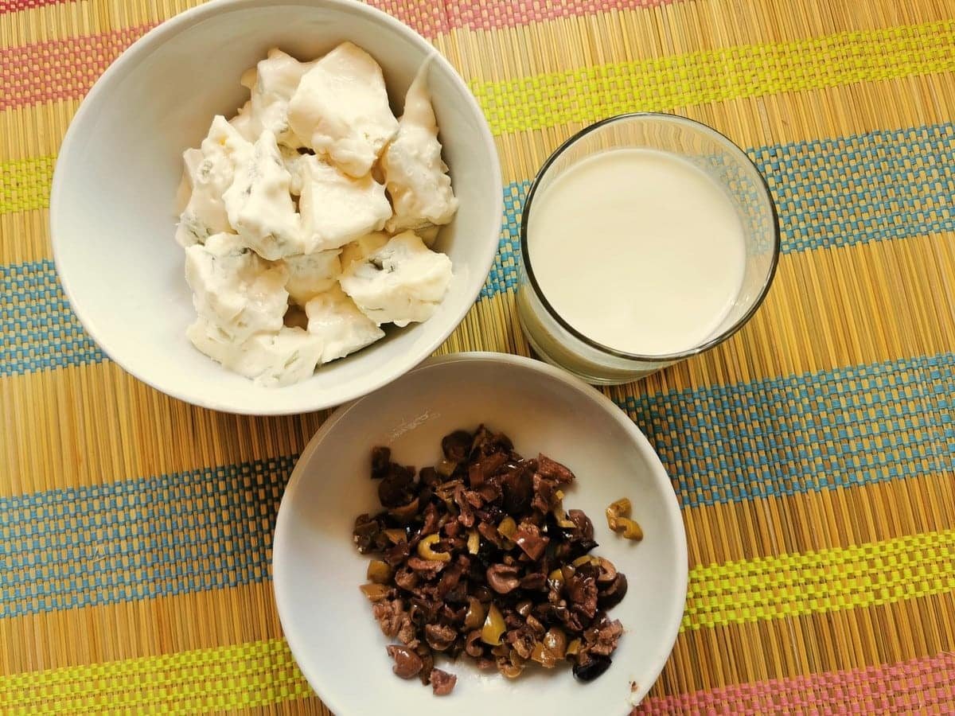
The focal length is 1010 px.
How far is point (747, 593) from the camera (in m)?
0.352
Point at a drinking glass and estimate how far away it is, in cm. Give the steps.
Pixel: (703, 158)
Opposite edges: (551, 363), (730, 142)
Apparent size = √((730 - 551)² + (363 - 142)²) = 284 px
Real size ≈ 8.7 cm
Depth = focal length · real size / apparent size = 1010 · 8.7 / 284 = 30.9 cm
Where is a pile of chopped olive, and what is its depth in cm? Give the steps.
Pixel: (485, 563)
Opposite edges: (372, 477), (611, 651)
Apparent size = √((611 - 372)² + (651 - 477)²) = 296 px
Real size ≈ 9.7 cm
Depth = focal length · real size / apparent size = 1010 · 9.7 / 296 = 33.1 cm
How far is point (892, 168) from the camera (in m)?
0.366
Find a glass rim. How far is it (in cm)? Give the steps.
Pixel: (624, 352)
Opposite edges: (535, 175), (763, 299)
Apparent size = √((763 - 535)² + (299 - 175)²) = 260 px
Real size ≈ 7.6 cm
Depth = focal length · real size / apparent size = 1010 · 7.6 / 260 = 29.5 cm
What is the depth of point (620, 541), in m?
0.342
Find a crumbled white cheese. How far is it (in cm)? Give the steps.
Pixel: (319, 234)
Opposite edges: (256, 380), (368, 56)
Apparent size = √((368 - 256)² + (380 - 56)²) = 343 px
Real size ≈ 9.9 cm
Depth = focal length · real size / apparent size = 1010 · 9.9 / 343 = 29.2 cm
